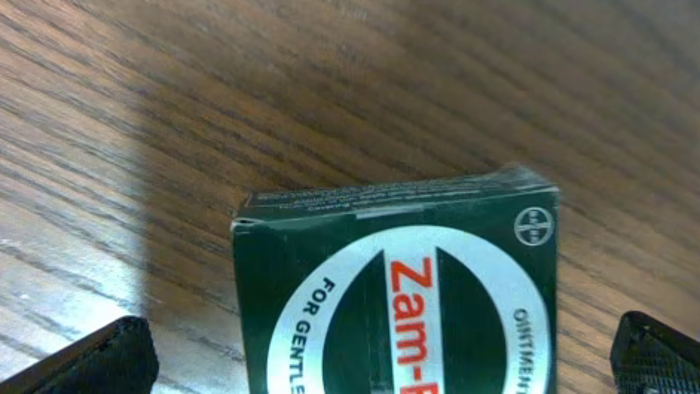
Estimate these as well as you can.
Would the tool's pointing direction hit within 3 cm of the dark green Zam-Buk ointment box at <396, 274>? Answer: Yes
